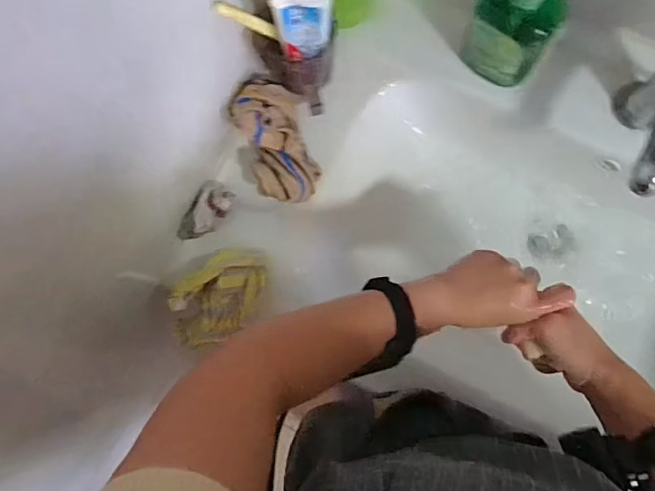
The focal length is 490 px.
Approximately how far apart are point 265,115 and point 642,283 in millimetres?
503

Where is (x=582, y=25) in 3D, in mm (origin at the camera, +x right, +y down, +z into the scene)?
(279, -240, 533)

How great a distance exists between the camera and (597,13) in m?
0.519

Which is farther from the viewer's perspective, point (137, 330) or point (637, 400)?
point (137, 330)

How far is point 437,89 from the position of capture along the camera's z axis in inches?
24.09

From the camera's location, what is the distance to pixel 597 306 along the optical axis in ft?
2.043

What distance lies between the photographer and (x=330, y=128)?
23.51 inches

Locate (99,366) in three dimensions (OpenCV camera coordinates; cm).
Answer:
(-24.3, 12.9, 52.0)

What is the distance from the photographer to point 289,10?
442 millimetres

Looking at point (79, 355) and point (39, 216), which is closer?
point (39, 216)

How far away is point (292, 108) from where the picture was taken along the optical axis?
0.562m

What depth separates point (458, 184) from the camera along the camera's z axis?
2.155 feet

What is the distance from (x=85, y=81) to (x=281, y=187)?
235mm

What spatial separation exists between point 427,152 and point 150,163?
1.187ft

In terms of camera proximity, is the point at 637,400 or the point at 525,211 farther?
the point at 525,211

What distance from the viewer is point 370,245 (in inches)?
25.25

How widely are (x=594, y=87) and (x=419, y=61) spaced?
0.198 metres

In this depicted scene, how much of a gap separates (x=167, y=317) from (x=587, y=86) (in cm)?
55.4

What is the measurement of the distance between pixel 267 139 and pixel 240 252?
0.125m

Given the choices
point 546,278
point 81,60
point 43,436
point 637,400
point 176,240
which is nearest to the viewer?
point 81,60

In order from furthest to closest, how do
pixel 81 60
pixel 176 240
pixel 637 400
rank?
pixel 176 240 → pixel 637 400 → pixel 81 60

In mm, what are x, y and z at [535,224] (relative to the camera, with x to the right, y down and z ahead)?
(280, -28, 658)

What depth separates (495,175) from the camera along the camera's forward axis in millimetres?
653
